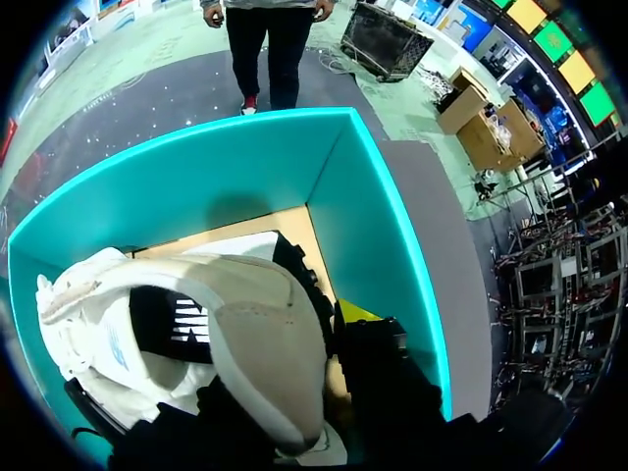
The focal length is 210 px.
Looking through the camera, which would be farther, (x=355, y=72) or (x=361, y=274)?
(x=355, y=72)

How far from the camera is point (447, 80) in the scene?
2.11 m

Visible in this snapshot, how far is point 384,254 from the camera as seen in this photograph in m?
0.11

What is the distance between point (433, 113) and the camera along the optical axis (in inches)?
66.57

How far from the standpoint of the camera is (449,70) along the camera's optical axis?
2.46 metres

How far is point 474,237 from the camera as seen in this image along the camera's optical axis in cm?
133.8

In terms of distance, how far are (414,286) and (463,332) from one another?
0.28 metres

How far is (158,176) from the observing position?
9.3 cm

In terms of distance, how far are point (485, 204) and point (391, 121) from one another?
1195 millimetres

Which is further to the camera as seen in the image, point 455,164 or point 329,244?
point 455,164

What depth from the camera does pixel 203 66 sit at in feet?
3.99

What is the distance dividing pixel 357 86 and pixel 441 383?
1937 millimetres

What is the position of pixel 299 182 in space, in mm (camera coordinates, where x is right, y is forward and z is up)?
(-16, 170, 36)

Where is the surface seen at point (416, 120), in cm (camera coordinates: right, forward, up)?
(88.3, 155.2, 95.1)

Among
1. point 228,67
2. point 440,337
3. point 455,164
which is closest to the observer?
point 440,337

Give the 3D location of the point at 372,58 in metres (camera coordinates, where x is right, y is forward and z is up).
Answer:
(0.527, 1.497, 1.638)

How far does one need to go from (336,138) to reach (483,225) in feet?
6.36

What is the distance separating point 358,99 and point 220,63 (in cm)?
127.5

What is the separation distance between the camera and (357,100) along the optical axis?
1427mm

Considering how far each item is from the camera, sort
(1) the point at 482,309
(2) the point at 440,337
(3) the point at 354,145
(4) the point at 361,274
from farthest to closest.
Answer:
(1) the point at 482,309 → (4) the point at 361,274 → (3) the point at 354,145 → (2) the point at 440,337

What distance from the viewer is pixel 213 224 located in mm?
184

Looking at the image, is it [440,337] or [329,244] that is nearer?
[440,337]

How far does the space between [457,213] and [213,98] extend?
5.112 ft
